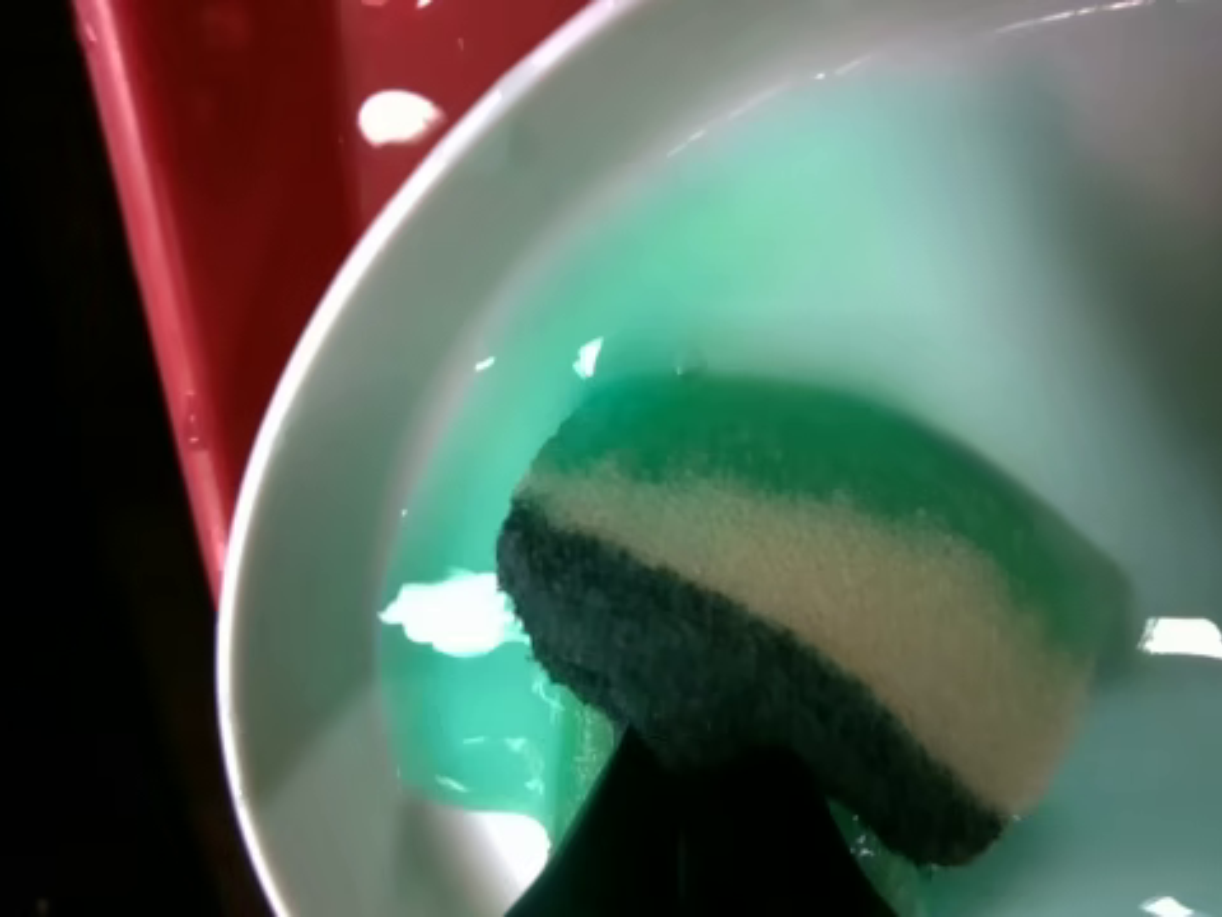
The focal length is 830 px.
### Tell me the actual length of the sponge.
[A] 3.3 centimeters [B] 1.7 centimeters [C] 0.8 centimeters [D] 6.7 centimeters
[D]

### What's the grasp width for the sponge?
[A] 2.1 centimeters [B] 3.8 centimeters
[B]

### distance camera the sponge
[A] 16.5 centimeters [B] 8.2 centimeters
[B]

